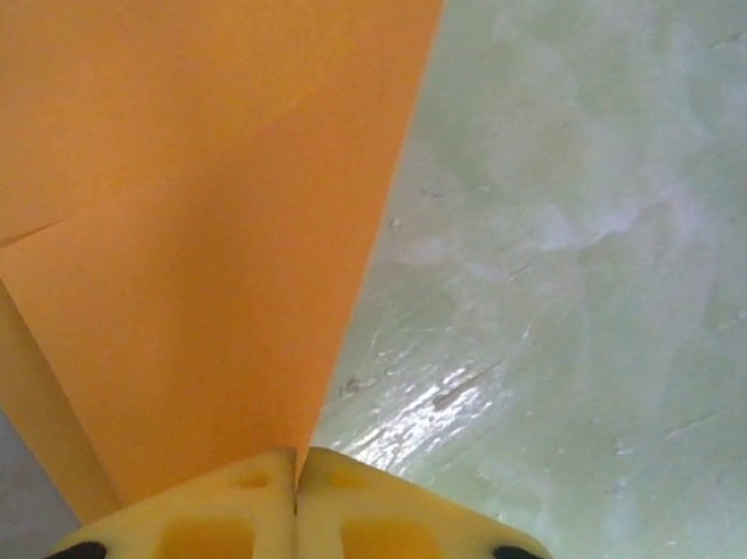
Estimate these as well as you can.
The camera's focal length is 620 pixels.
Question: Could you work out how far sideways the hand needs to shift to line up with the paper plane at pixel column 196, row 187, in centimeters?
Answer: Close to 1.5 centimeters left.

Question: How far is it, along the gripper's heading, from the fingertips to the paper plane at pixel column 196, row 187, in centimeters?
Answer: 1.6 centimeters along the approach axis.

